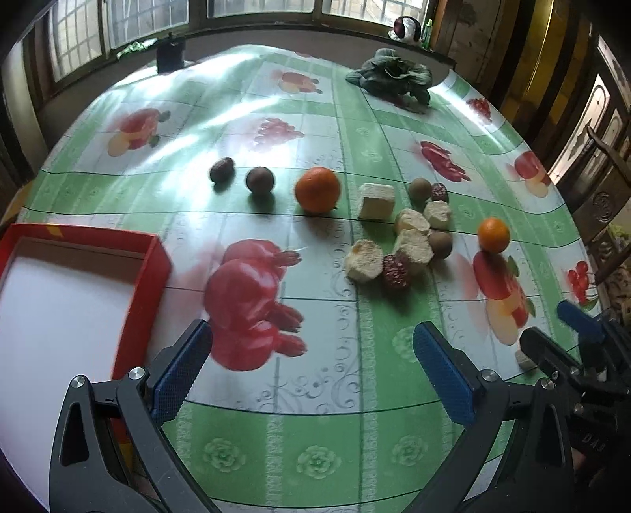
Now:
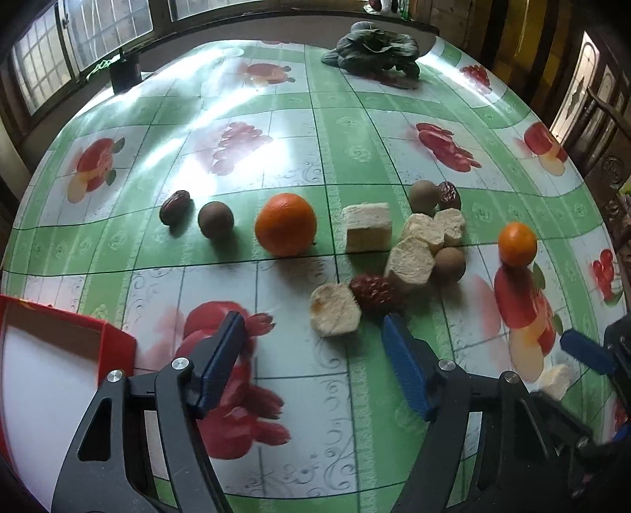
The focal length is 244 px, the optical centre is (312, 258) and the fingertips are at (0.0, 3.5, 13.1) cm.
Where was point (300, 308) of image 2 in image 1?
[320, 251]
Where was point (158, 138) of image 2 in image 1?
[201, 117]
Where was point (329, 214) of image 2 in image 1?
[347, 192]
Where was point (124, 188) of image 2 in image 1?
[167, 151]
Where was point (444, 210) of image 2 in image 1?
[434, 201]
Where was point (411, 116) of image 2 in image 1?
[417, 135]
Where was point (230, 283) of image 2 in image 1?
[265, 228]
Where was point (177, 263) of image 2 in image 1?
[220, 209]
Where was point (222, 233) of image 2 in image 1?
[264, 191]
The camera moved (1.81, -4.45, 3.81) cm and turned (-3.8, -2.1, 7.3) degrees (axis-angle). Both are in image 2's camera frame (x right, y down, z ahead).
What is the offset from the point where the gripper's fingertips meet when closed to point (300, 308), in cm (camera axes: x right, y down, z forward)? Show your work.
In image 1: (320, 251)
Lens distortion: small
Corrected for the turn = (320, 251) rotated by (3.8, 2.1, -7.3) degrees = (327, 233)
Shift in y = 233 - 308 = -75 px
Pixels from centre = 233 - 258 = -25 px
Depth = (focal length * move down - pixels from centre * move ahead) / shift = (244 * (-4.45) - (-25) * 3.81) / (-75) = (-1085.8 - (-95.25)) / (-75) = -990.55 / (-75) = 13.2 cm
Right of the camera = (x - centre x) * depth / focal length = (300 - 312) * 13.2 / 244 = -0.6 cm
Down from the camera = (y - centre y) * depth / focal length = (308 - 258) * 13.2 / 244 = 2.7 cm
From the fingertips = (right, down, depth) - fingertips = (-0.6, 2.7, 13.2) - (0.0, 3.5, 13.1) = (-0.6, -0.8, 0.1) cm
Between the fingers? yes
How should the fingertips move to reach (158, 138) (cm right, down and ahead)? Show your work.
In image 1: (201, 117)
Lens distortion: too large to triangulate
Depth: about 21.8 cm
Right of the camera: about -18.1 cm
Down from the camera: about -14.1 cm
From the fingertips = (right, down, depth) - fingertips = (-18.1, -14.1, 21.8) - (0.0, 3.5, 13.1) = (-18.1, -17.6, 8.7) cm
Between the fingers? no
